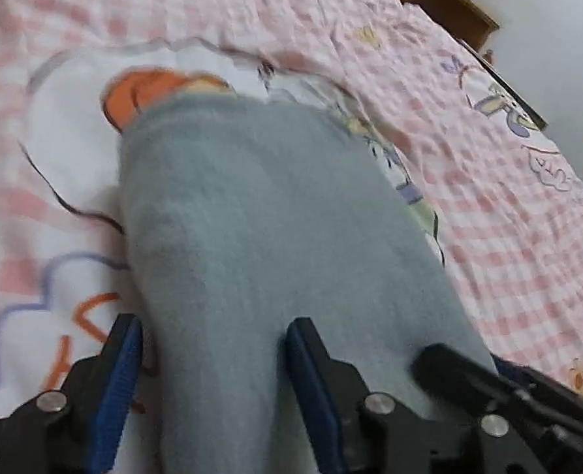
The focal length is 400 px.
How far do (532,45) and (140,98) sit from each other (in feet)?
7.731

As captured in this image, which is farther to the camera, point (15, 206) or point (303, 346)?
point (15, 206)

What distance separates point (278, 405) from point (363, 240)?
8.9 cm

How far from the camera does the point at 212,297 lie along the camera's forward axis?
11.7cm

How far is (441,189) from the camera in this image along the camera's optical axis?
0.410m

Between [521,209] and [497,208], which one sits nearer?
[497,208]

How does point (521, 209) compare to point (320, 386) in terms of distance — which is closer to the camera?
point (320, 386)

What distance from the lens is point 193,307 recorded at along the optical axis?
113 mm

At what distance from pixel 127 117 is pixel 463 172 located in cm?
36.5

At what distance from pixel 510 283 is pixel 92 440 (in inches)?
15.70

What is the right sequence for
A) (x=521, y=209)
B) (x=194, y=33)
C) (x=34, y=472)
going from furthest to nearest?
(x=521, y=209) → (x=194, y=33) → (x=34, y=472)

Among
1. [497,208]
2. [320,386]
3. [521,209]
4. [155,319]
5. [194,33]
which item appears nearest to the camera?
[320,386]

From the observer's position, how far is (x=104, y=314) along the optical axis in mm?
126

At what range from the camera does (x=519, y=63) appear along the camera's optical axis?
6.071 feet

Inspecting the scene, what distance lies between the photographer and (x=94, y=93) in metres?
0.223

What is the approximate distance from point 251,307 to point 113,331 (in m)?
0.044

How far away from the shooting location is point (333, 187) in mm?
185

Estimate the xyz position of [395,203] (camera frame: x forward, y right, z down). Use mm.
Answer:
(208, 56, -17)

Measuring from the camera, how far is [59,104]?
20.7 centimetres

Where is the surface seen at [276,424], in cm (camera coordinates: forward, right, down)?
(10.9, -0.2, 5.5)

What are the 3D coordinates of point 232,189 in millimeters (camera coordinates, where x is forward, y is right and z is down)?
(146, -22, -17)

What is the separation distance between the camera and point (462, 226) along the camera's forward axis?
38.7 centimetres

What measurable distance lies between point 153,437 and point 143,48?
0.996 ft
